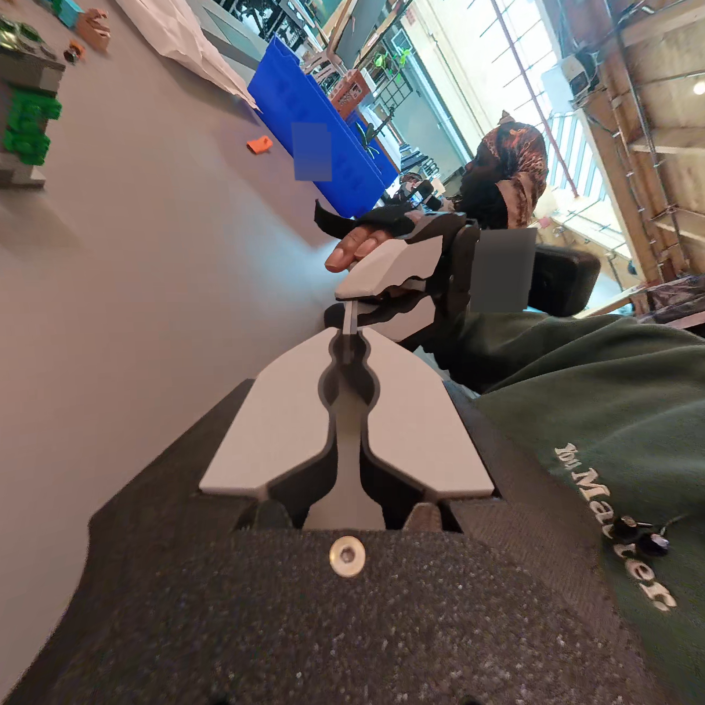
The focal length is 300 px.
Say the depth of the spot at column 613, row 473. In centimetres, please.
22.0cm

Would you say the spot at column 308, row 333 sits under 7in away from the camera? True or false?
false

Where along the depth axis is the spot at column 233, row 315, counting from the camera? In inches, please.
9.0in

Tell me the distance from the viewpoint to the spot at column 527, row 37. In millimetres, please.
4210mm

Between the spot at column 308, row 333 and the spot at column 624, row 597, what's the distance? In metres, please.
0.289m

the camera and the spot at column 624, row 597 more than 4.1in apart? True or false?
true

